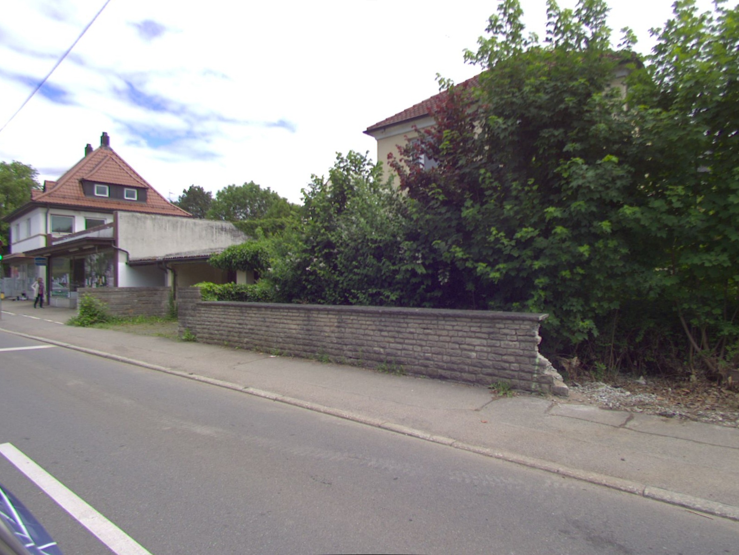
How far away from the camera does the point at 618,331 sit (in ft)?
23.7

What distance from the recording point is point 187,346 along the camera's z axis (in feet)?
34.5

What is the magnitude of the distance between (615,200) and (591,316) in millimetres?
1730

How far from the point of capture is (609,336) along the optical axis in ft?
23.7

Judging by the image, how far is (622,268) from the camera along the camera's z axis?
22.1 ft

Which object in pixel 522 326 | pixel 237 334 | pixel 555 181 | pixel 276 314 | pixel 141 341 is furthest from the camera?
pixel 141 341

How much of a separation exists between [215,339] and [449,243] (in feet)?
19.5

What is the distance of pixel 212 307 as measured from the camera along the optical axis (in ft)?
34.7

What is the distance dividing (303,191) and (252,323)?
3028 millimetres

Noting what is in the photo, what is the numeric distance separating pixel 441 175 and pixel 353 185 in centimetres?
217

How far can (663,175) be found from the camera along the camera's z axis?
6.85 metres

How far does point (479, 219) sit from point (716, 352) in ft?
12.5

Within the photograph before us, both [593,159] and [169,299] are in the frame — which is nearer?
[593,159]

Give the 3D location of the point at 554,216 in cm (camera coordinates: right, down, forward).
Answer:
(297, -95, 733)

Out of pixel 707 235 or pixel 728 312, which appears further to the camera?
pixel 728 312

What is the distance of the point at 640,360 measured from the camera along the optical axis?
8.04 metres

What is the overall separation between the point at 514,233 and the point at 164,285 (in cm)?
1917

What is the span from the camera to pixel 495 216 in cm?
713

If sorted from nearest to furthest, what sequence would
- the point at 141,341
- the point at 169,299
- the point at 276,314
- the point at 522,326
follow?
the point at 522,326, the point at 276,314, the point at 141,341, the point at 169,299

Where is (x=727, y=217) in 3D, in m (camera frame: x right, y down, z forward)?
(4.97, -0.81, 6.33)

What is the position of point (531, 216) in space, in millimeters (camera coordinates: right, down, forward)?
(2447, -897, 6899)

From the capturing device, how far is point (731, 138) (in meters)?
6.50

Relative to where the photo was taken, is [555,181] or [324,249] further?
[324,249]
